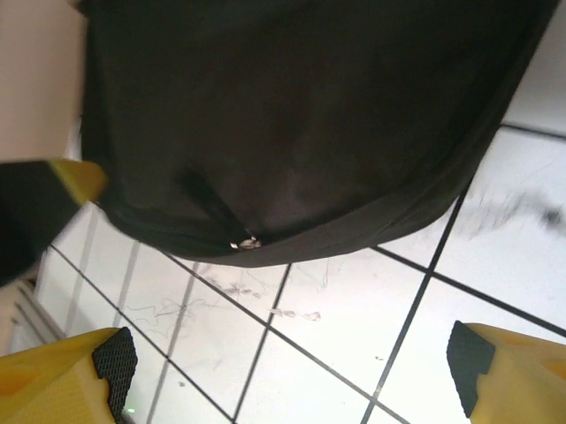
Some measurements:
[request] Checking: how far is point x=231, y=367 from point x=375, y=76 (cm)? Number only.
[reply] 27.1
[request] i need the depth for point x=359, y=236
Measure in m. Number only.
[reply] 0.170
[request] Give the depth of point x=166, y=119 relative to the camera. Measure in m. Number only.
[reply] 0.226
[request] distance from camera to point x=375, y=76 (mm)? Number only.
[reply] 165
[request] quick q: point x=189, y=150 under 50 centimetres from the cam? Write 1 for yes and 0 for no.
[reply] 1
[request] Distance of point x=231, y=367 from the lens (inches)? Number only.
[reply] 12.5
